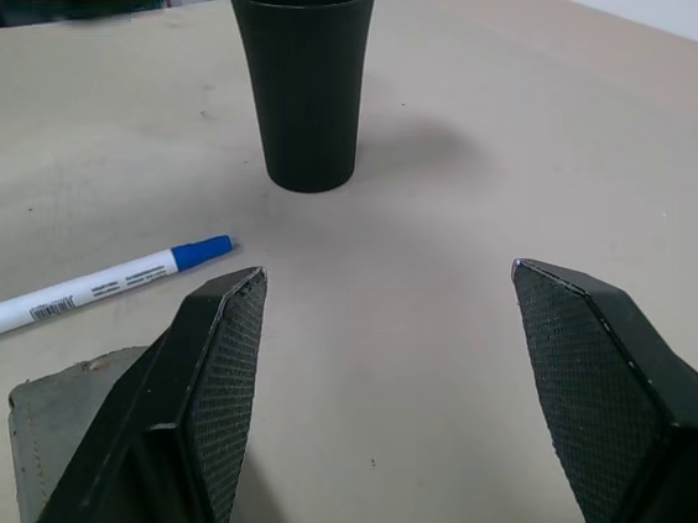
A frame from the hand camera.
> depth from camera for the spot at (543, 275)
a) 5 centimetres
b) 9 centimetres
c) 17 centimetres
d) 3 centimetres
b
> depth from camera for the spot at (86, 226)
a) 13 centimetres
b) 28 centimetres
c) 8 centimetres
d) 19 centimetres
b
> depth from camera for the spot at (655, 339)
a) 7 centimetres
b) 46 centimetres
c) 13 centimetres
d) 24 centimetres
a
> depth from camera for the spot at (160, 299)
a) 90 centimetres
b) 12 centimetres
c) 24 centimetres
d) 47 centimetres
c
